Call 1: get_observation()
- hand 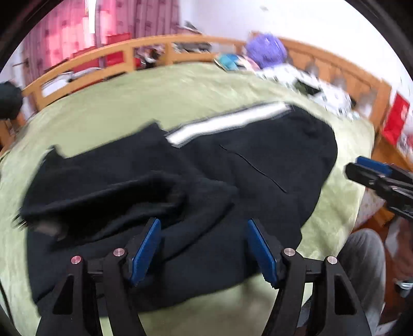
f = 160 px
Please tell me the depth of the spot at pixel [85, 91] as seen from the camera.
0.635 metres
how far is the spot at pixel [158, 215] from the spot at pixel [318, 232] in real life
0.232 metres
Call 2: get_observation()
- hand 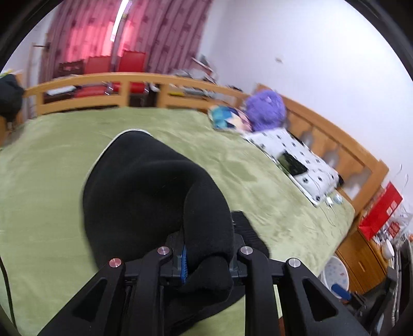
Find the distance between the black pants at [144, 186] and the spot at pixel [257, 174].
0.648 metres
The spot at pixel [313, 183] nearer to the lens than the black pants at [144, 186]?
no
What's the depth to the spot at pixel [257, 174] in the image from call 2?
0.707 metres
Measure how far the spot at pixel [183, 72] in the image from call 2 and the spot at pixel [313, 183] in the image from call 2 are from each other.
2.018 metres
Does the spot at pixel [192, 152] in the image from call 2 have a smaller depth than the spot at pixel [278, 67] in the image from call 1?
yes
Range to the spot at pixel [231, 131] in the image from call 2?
1.021 metres
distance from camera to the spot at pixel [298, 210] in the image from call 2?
0.575 metres
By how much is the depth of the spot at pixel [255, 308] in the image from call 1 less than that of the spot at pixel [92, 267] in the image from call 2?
0.106 metres
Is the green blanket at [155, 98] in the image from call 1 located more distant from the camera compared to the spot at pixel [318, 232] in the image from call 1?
yes
